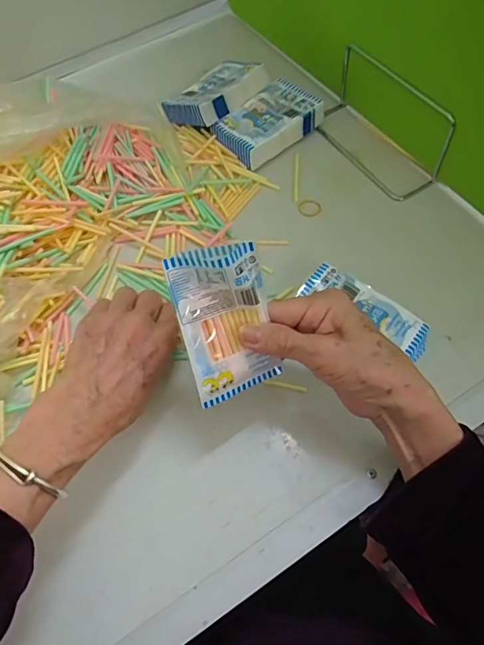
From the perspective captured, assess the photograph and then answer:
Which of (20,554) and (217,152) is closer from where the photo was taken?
(20,554)

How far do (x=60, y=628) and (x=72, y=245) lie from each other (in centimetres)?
30.4

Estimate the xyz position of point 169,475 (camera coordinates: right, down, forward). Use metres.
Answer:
(-0.055, 0.115, 0.354)

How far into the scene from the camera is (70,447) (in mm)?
289

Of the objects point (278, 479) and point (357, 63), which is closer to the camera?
point (278, 479)

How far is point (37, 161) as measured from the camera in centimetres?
45.1

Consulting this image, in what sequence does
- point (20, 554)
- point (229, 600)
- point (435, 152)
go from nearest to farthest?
point (20, 554)
point (229, 600)
point (435, 152)

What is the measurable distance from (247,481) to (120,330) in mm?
145

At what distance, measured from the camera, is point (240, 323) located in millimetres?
316

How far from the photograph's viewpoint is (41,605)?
0.324 m

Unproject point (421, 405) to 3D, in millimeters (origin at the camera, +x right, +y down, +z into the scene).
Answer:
(109, 51, 287)

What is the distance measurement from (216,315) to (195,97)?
1.045 feet

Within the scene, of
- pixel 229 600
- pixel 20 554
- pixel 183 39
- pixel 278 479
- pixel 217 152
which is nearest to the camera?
pixel 20 554

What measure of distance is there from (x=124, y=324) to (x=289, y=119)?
0.985 ft

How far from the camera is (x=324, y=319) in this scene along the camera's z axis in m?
0.304

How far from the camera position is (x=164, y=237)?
46.0 centimetres

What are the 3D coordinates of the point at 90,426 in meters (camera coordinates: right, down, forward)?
(-0.097, 0.066, 0.300)

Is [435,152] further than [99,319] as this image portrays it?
Yes

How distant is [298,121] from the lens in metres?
0.491

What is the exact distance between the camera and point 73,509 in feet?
1.157

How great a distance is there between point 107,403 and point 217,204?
0.795 feet

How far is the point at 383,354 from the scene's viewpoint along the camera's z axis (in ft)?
0.935

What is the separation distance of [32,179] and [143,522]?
32.6 cm
